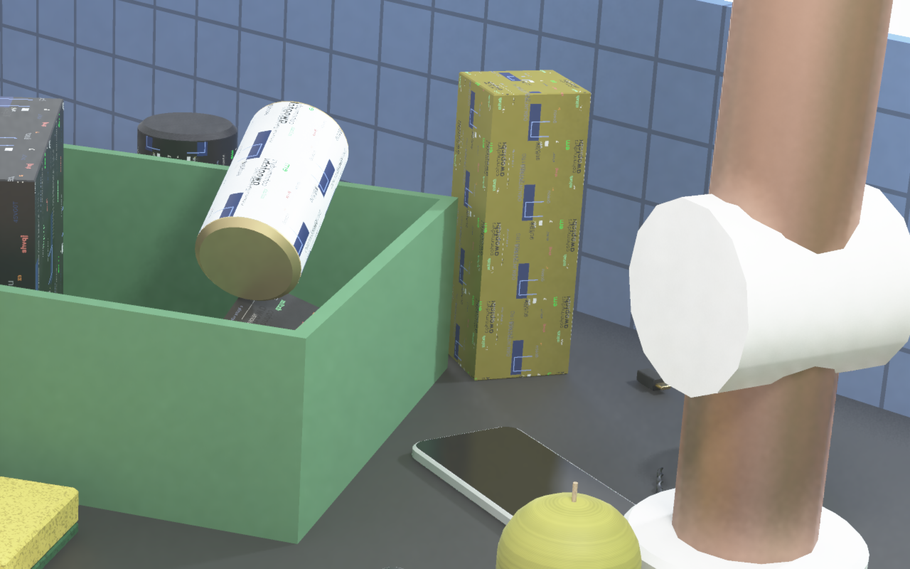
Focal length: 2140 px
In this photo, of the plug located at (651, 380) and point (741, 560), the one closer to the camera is point (741, 560).
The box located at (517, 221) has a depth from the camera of 5 feet.
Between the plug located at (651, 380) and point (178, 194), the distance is 1 foot.
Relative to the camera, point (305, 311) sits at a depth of 4 feet.
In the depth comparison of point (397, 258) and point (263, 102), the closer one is point (397, 258).
